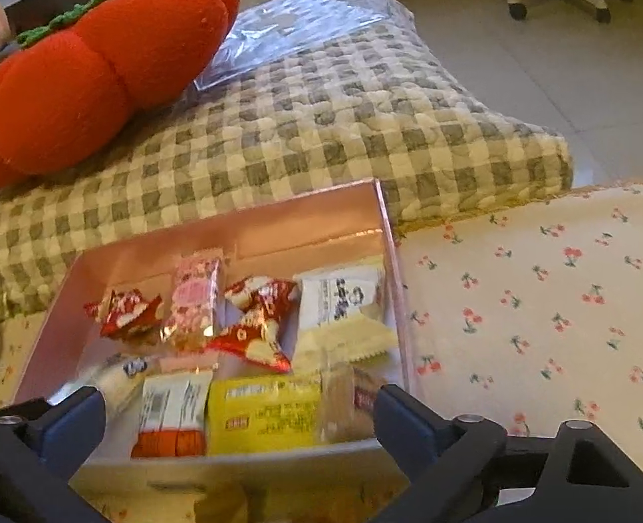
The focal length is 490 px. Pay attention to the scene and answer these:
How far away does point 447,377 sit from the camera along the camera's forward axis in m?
0.263

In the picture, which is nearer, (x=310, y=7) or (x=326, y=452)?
(x=326, y=452)

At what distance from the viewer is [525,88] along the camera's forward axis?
116.2 cm

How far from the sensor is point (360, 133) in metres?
0.362

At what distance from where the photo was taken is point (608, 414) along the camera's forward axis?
216 mm

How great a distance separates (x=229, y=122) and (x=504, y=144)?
0.225 m

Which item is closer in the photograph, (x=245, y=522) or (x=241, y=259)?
(x=245, y=522)

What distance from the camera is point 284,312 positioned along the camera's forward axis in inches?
12.06

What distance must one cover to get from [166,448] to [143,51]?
12.34 inches

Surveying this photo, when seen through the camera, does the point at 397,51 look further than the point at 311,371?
Yes

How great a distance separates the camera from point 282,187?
0.365 metres

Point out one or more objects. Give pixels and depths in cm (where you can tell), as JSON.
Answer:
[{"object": "yellow packet", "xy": [262, 414], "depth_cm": 24.7}, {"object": "shallow pink box", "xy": [384, 241]}, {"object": "red packet", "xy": [123, 311], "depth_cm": 32.3}, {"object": "pink packet", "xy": [196, 297], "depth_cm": 31.8}]

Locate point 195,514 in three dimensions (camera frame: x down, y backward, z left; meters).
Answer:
(0.131, -0.228, 0.061)

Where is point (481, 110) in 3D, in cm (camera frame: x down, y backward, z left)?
(-11.8, -36.8, -13.0)

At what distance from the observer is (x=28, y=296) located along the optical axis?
0.404 meters

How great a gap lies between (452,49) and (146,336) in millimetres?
1411

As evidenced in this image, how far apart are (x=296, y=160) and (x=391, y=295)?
13.0cm

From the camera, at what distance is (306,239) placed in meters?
0.367
